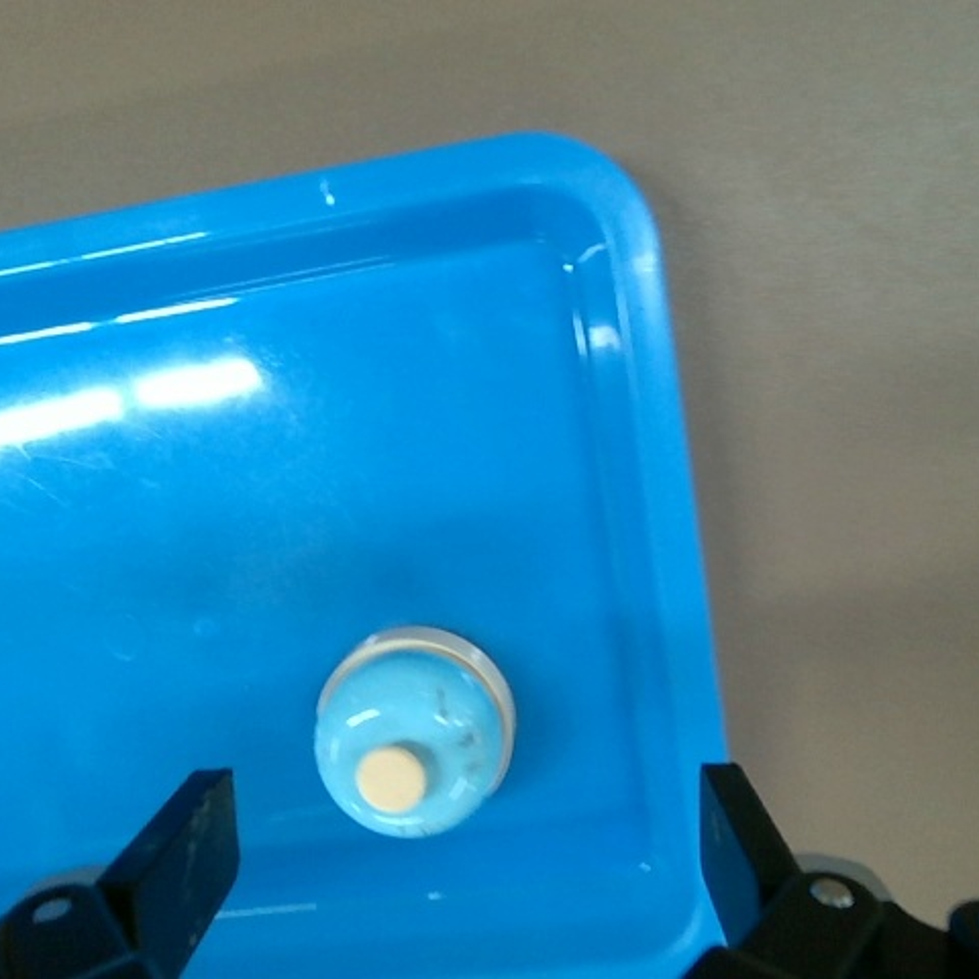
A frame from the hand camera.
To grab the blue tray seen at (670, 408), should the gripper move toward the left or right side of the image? right
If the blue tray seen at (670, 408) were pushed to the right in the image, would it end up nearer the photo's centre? no
